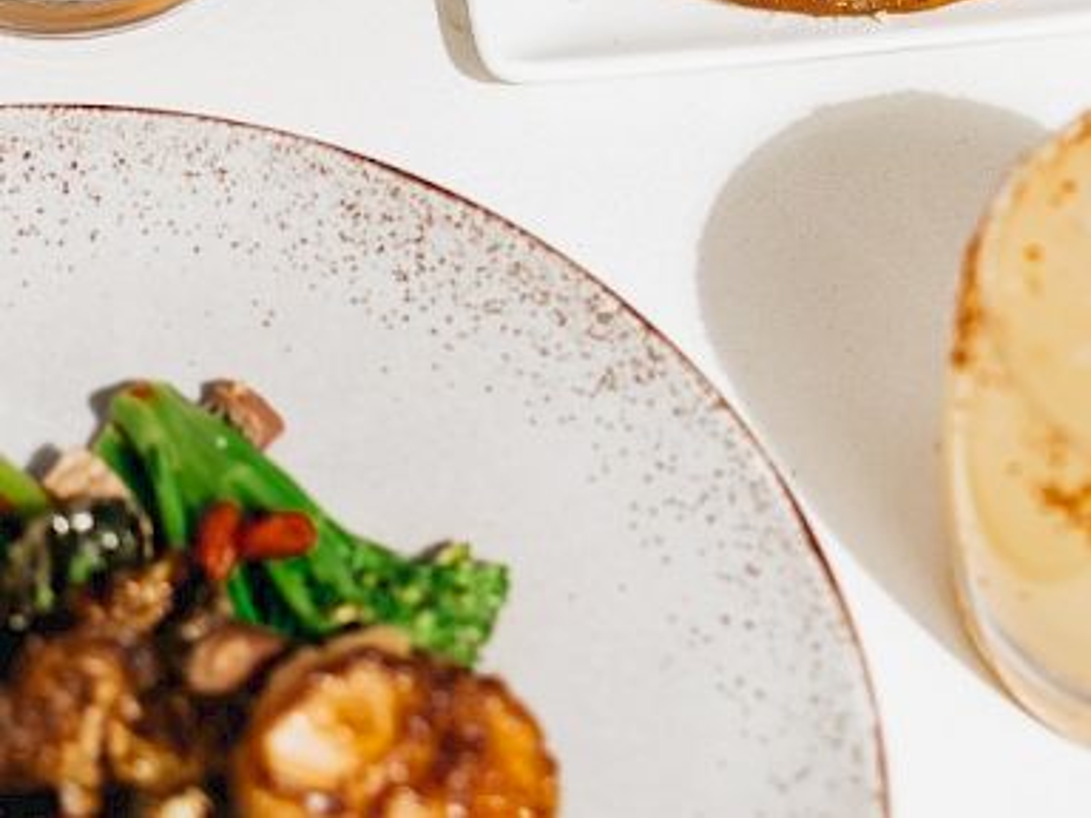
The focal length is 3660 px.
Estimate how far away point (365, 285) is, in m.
0.650
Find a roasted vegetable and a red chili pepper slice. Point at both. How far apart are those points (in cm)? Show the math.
Roasted vegetable: pixel (330, 566), depth ≈ 61.8 cm
Red chili pepper slice: pixel (220, 541), depth ≈ 61.2 cm
Offset in the image plane ≈ 1.9 cm
Depth offset = 61.8 − 61.2 = 0.6 cm
Distance = √(offset in the image plane² + depth offset²) = √(1.9² + 0.6²) = 2.0 cm
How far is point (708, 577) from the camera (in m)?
0.625
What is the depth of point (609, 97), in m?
0.708
